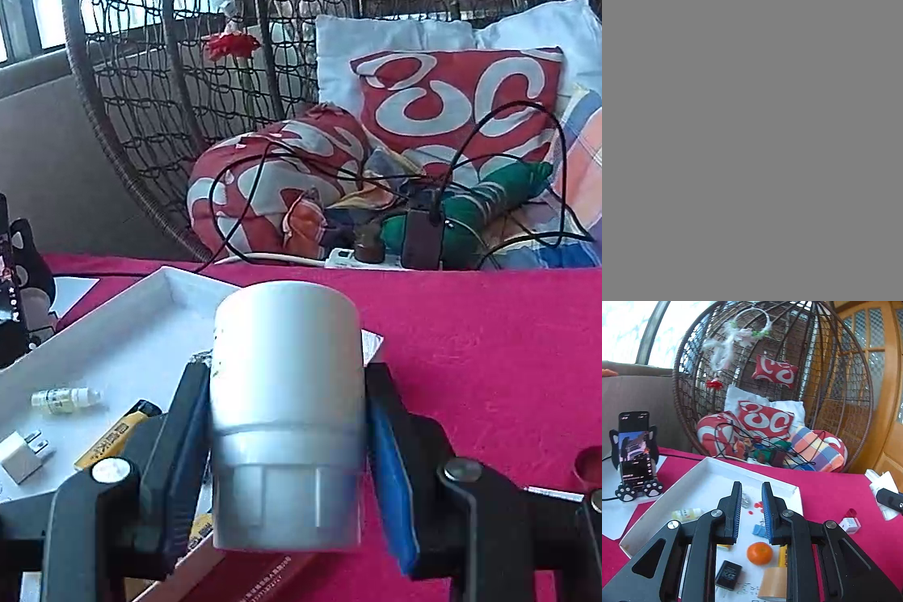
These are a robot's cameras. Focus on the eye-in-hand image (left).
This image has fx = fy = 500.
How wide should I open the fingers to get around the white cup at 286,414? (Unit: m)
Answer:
Width-wise, the white cup at 286,414 comes in at 0.03 m.
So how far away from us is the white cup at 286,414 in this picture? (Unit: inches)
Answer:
The z-distance from the camera to the white cup at 286,414 is 4 in.
